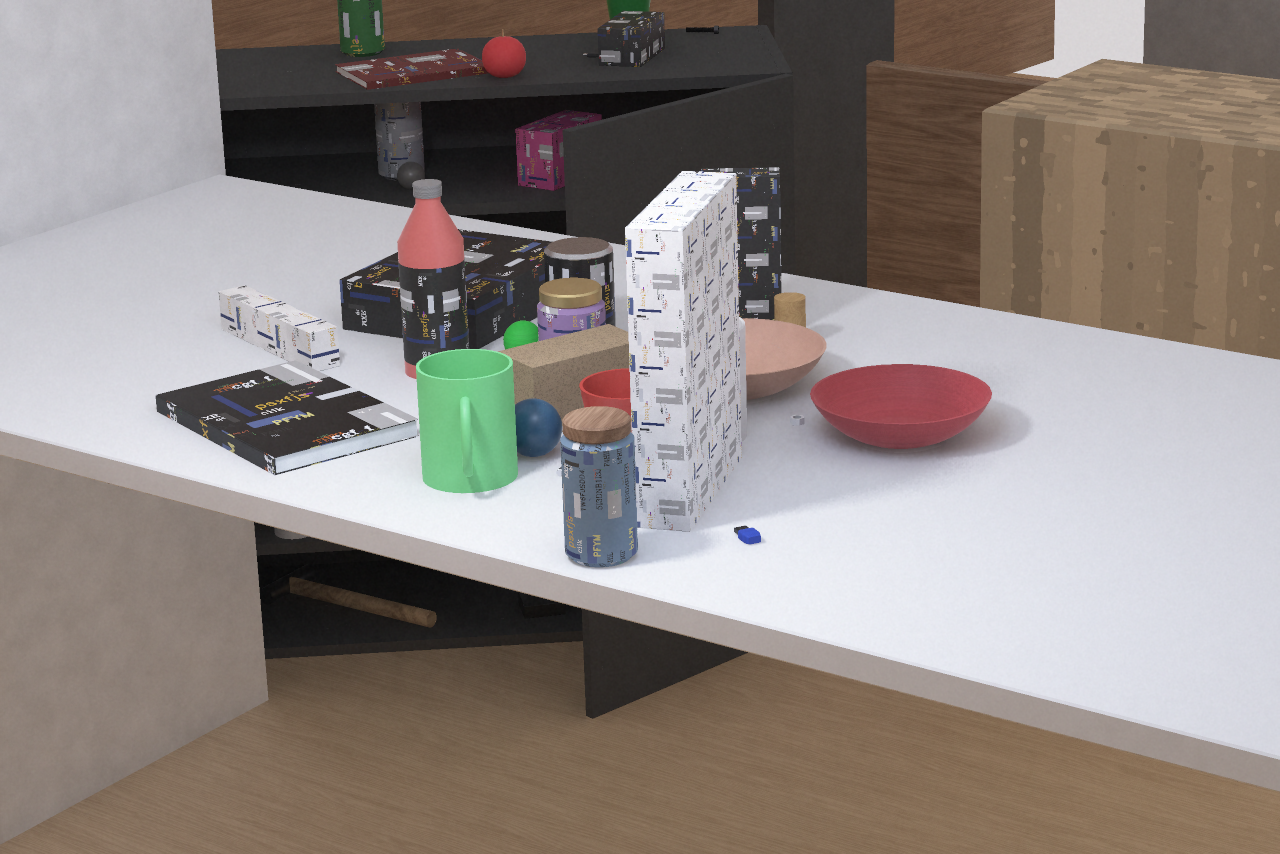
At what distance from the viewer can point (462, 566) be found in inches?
102.14

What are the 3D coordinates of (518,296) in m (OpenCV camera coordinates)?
(-0.133, -0.143, 3.171)

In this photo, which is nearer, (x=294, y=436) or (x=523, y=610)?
(x=294, y=436)

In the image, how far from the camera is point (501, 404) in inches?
106.33

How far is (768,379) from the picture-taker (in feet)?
9.465

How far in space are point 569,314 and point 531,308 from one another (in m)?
0.243

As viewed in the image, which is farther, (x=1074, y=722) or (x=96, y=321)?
(x=96, y=321)

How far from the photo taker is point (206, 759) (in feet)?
12.935

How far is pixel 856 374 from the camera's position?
113.56 inches

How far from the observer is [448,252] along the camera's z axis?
2.981 metres

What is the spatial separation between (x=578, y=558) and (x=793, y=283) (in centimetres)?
85.4

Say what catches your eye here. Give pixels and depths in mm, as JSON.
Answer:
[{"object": "box", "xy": [279, 328], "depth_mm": 3094}, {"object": "bottle", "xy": [431, 279], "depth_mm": 2984}]

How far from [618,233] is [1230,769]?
1.796 meters

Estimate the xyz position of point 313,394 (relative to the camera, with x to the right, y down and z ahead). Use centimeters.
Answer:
(-33.2, -3.3, 293.6)

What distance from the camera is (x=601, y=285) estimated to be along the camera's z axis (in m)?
3.071

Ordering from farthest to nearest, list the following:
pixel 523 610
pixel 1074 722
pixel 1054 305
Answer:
pixel 523 610
pixel 1054 305
pixel 1074 722

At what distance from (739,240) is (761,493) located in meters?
0.470

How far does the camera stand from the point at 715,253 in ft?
8.617
